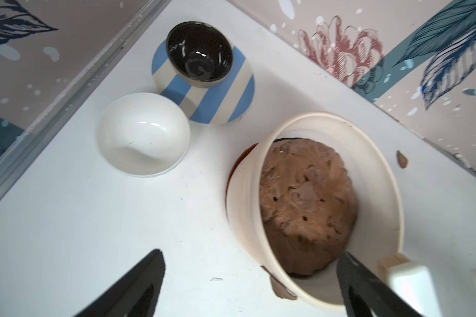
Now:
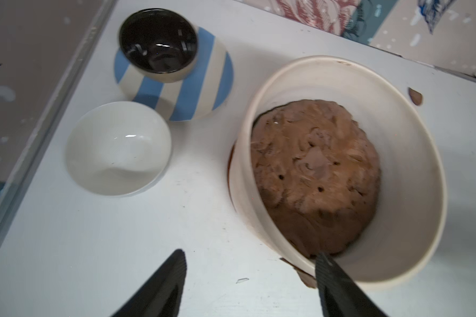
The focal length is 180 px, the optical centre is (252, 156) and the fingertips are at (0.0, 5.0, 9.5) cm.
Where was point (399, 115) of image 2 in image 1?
[381, 177]
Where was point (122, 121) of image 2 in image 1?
[151, 109]
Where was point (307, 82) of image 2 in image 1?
[315, 128]
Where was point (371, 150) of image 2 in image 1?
[353, 197]
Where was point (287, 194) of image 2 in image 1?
[277, 214]
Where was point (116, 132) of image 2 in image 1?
[143, 117]
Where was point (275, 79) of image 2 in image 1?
[293, 122]
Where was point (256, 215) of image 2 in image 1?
[252, 224]
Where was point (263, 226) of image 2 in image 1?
[256, 235]
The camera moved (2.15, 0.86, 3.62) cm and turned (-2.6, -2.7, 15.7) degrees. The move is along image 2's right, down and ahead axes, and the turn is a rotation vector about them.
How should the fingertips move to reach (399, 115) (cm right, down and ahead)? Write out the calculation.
Same point in image 1: (381, 177)
Lens distortion: small, but non-square pixels can throw off triangulation
Depth ≈ 20.4 cm
Right of the camera ≈ 16.8 cm
Down from the camera ≈ -4.3 cm
Offset = (right, down, depth) − fingertips = (16.8, -4.3, 20.4) − (0.0, 5.0, 9.5) = (16.8, -9.3, 10.9) cm
Would closing now pinch that exact spot? no
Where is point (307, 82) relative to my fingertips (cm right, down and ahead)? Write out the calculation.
Same point in image 1: (315, 128)
Lens distortion: small, but non-square pixels can throw off triangulation
Depth ≈ 21.7 cm
Right of the camera ≈ 6.7 cm
Down from the camera ≈ -8.4 cm
Offset = (right, down, depth) − fingertips = (6.7, -8.4, 21.7) − (0.0, 5.0, 9.5) = (6.7, -13.4, 12.2) cm
Would closing now pinch that exact spot? no
